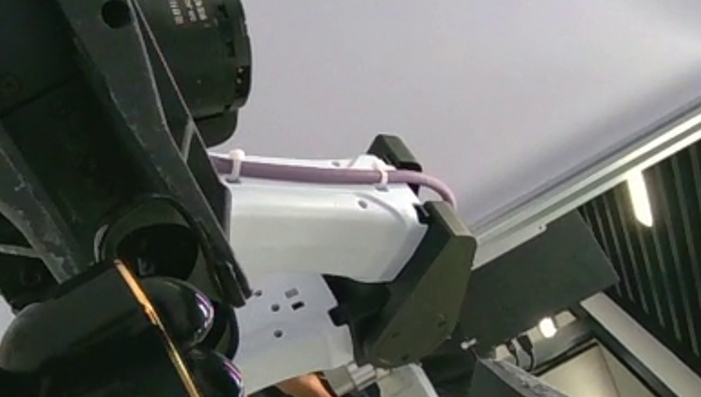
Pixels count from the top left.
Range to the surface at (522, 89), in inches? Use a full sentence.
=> The camera sees the surface at (522, 89) at a depth of 34.1 inches.
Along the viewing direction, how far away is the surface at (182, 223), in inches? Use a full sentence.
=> The range from the camera to the surface at (182, 223) is 5.9 inches.
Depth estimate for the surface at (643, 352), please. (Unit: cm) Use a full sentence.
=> The camera sees the surface at (643, 352) at a depth of 471.4 centimeters.
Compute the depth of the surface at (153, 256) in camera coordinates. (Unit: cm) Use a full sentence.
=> Seen from the camera, the surface at (153, 256) lies at a depth of 14.8 centimeters.
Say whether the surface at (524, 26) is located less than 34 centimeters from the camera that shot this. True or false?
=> False
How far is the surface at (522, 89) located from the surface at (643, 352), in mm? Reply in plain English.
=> Straight-line distance, the surface at (522, 89) to the surface at (643, 352): 4257 millimeters.
